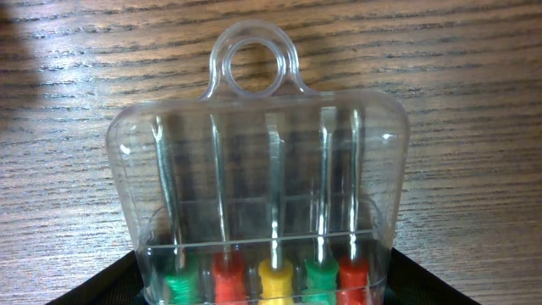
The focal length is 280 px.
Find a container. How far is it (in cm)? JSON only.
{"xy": [258, 173], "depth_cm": 8.2}
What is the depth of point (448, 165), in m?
0.092
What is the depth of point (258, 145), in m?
0.080
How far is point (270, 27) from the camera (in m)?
0.075
